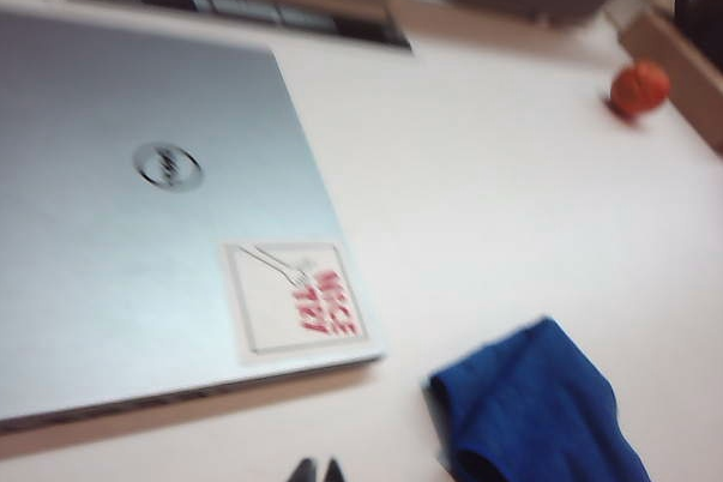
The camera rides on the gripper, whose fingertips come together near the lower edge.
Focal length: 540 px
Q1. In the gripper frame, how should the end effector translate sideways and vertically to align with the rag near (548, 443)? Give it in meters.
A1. right by 0.122 meters, down by 0.196 meters

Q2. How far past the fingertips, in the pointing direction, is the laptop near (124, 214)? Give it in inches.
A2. 9.5 inches

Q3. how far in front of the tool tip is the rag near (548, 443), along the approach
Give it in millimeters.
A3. 191 millimeters

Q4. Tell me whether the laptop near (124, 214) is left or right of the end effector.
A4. left

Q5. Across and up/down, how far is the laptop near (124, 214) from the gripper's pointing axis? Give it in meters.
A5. left by 0.145 meters, down by 0.056 meters

